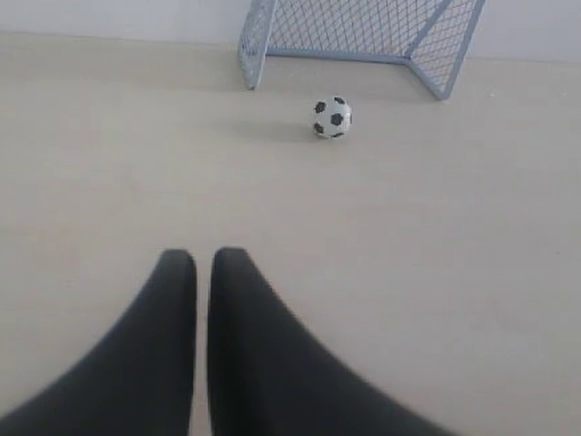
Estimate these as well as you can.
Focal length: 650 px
**Question:** Before grasping the soccer ball, does the gripper need to go left? Answer in JSON.
**Answer:** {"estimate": false}

